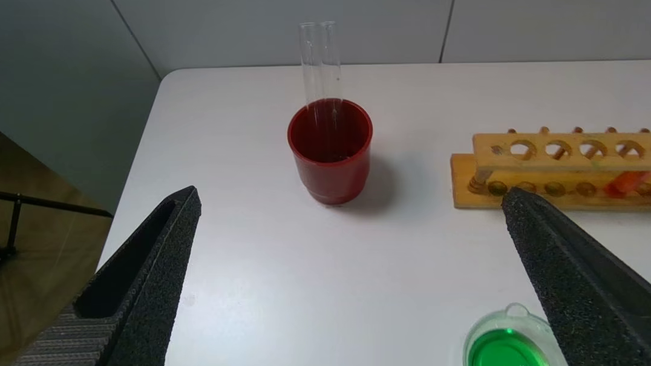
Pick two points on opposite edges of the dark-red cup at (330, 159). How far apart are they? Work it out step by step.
Actual size ≈ 11.0 cm
Opposite edges: (330, 99), (330, 204)
Size in the image = 204 − 99 = 105 px
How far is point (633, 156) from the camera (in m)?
0.34
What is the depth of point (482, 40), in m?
0.49
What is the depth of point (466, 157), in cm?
43.6
